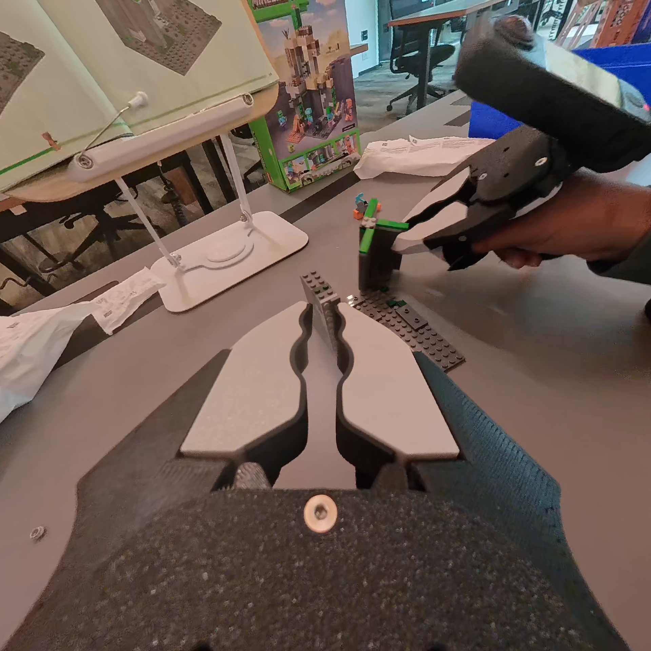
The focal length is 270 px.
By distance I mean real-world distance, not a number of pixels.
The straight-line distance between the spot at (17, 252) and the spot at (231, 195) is 133.7 cm.
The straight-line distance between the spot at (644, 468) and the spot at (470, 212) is 20.6 cm.
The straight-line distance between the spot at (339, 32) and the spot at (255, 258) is 40.9 cm.
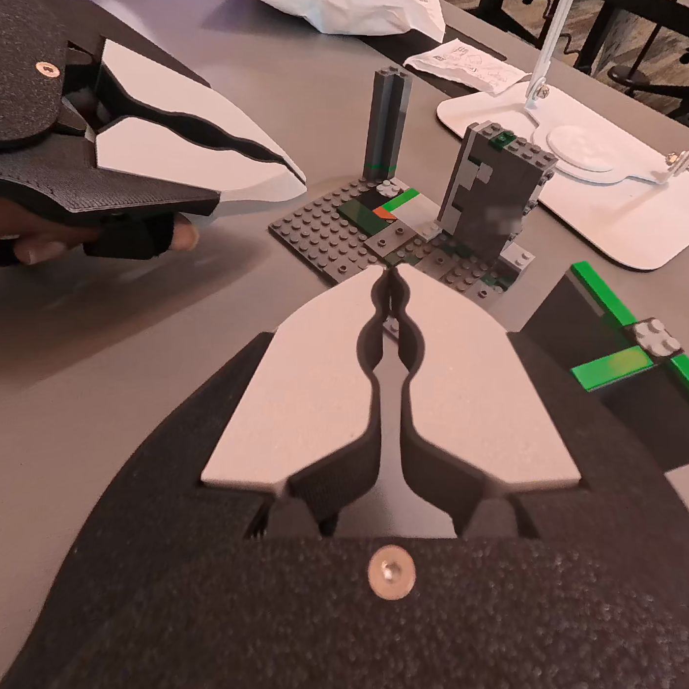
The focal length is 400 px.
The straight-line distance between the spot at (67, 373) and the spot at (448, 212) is 20.8 cm.
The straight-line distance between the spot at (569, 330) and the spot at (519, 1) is 341.1 cm.
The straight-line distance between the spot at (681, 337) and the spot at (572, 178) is 14.7 cm.
